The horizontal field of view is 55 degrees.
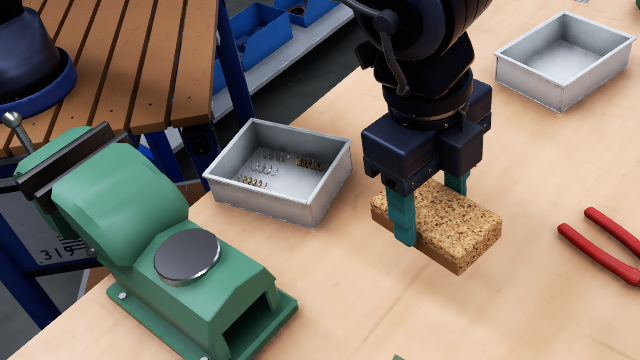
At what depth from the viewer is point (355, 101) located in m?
0.923

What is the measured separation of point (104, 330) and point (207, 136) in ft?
1.537

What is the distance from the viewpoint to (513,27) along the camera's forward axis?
1008 mm

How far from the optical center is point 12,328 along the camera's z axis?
1.820 m

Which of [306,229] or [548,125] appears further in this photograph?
[548,125]

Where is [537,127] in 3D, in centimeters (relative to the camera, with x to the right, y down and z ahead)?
(29.4, -7.1, 82.4)

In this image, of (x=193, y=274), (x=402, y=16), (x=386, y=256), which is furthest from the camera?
(x=386, y=256)

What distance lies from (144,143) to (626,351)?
1789 mm

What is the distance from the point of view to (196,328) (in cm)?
58.1

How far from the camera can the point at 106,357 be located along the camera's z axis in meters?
0.656

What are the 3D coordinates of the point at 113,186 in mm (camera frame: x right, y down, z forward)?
(-214, 7, 632)

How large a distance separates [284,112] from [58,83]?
1349mm

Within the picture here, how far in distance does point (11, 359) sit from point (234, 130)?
5.705ft

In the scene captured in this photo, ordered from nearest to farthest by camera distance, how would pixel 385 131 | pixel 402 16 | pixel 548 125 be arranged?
1. pixel 402 16
2. pixel 385 131
3. pixel 548 125

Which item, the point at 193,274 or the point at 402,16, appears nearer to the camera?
the point at 402,16

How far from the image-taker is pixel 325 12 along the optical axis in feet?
8.424

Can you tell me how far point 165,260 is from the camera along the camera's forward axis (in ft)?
1.984

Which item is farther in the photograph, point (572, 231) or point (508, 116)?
point (508, 116)

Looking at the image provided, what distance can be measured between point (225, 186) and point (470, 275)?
31.7cm

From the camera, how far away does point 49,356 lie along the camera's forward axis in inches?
26.27

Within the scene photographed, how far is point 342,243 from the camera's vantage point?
72.5 centimetres

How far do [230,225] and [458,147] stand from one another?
1.264 ft

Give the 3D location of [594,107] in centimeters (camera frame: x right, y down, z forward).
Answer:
(37.7, -10.0, 83.7)
